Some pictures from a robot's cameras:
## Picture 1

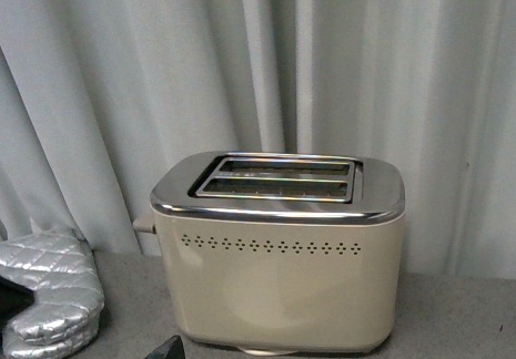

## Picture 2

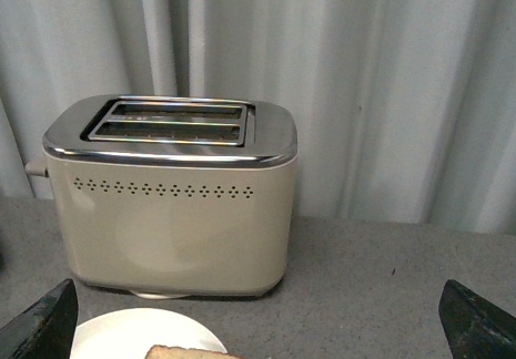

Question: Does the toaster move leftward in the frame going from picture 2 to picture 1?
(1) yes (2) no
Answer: (2)

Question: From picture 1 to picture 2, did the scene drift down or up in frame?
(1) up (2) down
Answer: (1)

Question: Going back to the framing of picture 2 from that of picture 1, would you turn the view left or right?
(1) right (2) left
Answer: (1)

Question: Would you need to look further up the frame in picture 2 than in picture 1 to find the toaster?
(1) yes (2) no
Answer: (1)

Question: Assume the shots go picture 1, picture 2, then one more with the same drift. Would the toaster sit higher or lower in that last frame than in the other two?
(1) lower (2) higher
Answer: (2)

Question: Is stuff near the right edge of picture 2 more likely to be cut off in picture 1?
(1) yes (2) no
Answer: (1)

